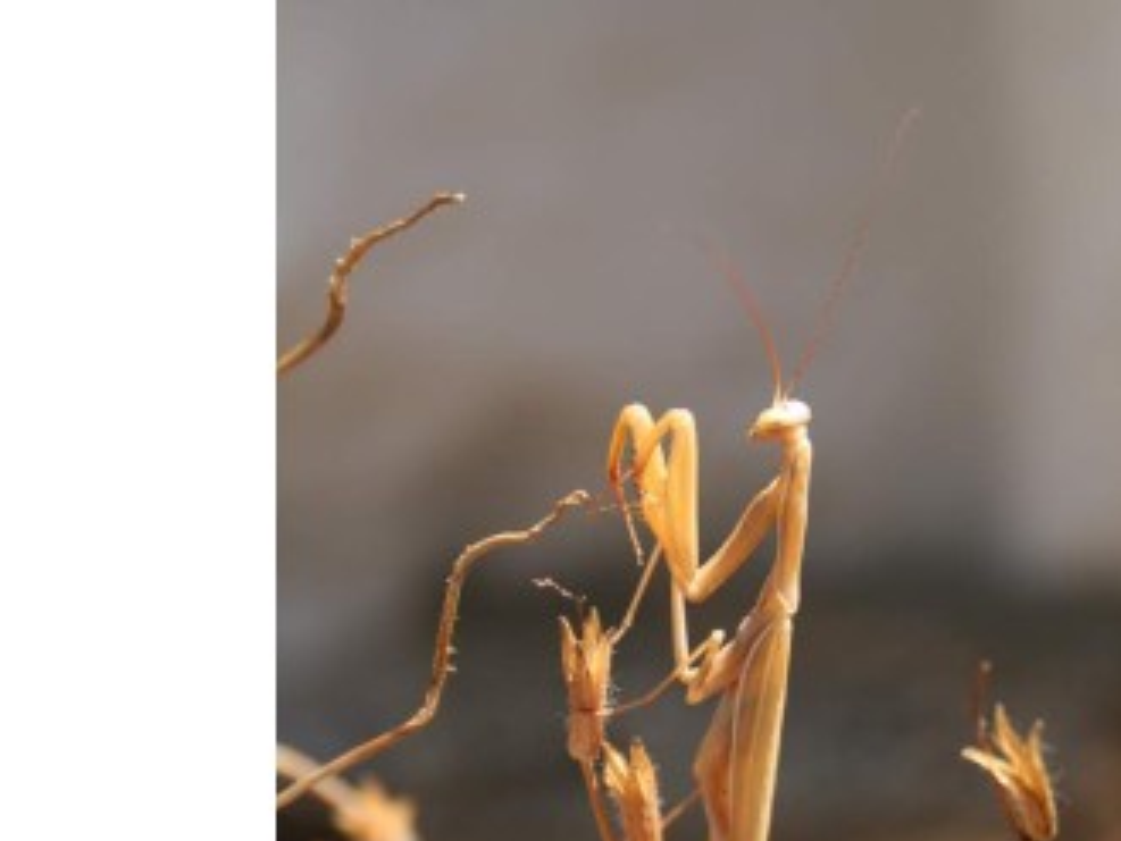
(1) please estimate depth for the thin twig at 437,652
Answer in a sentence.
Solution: It's roughly 276 mm from the lens.
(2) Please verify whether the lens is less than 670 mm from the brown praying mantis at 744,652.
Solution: Yep
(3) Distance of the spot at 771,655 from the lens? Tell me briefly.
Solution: 283 mm from the camera.
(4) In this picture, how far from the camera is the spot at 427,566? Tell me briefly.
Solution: Roughly 291 mm.
